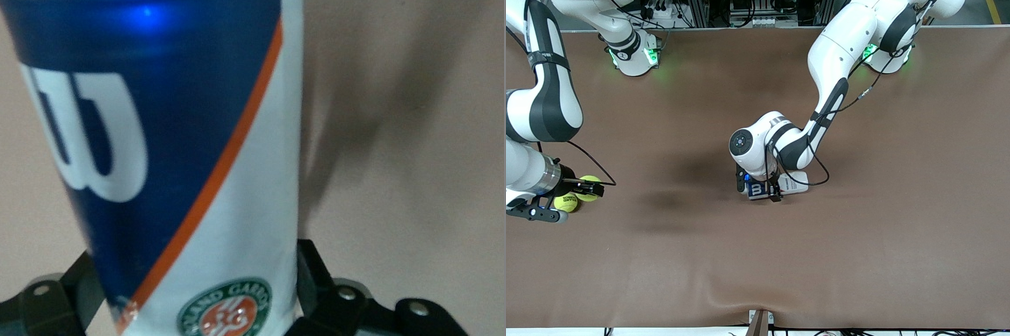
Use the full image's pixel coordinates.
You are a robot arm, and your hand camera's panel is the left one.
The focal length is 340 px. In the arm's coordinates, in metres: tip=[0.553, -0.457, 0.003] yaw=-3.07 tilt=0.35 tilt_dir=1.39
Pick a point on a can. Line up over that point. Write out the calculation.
Can: at (162, 139)
Spot straight below the gripper: (208, 239)
Error right in the picture ≈ 0.005 m (measured parallel to the ground, though from here the point appears left of the landing spot)
Error up in the picture ≈ 0.095 m
Picture right, in the arm's axes = (cos(yaw), sin(yaw)) = (cos(-3.07), sin(-3.07)) = (-0.997, -0.072)
Picture up, in the arm's axes = (-sin(yaw), cos(yaw)) = (0.072, -0.997)
Move = error right × picture right + error up × picture up = 0.005 × (-0.997, -0.072) + 0.095 × (0.072, -0.997) = (0.002, -0.095) m
Goal = tip + move = (0.553, -0.457) + (0.002, -0.095) = (0.555, -0.552) m
Length of the move = √(0.002² + (-0.095)²) = 0.095 m
Lined up to begin with (within 0.02 m)? 0.095 ≥ 0.02, so no
